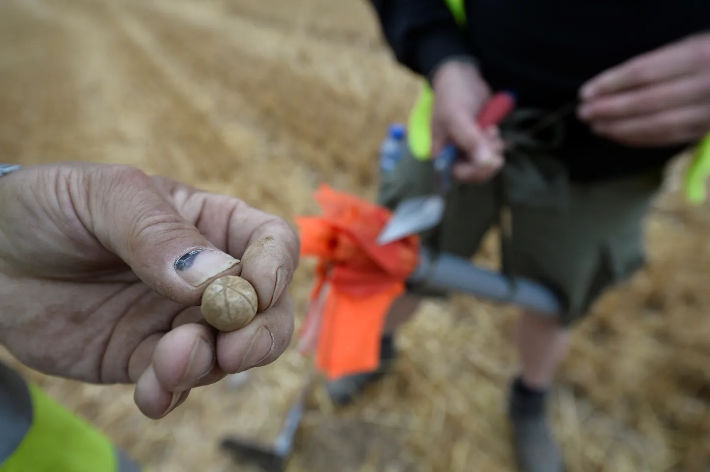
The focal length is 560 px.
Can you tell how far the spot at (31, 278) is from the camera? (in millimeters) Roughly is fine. 643
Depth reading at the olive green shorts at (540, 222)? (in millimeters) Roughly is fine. 985
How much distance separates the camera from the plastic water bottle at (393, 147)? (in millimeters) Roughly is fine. 1140
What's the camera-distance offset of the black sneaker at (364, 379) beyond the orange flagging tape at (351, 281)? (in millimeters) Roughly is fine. 380
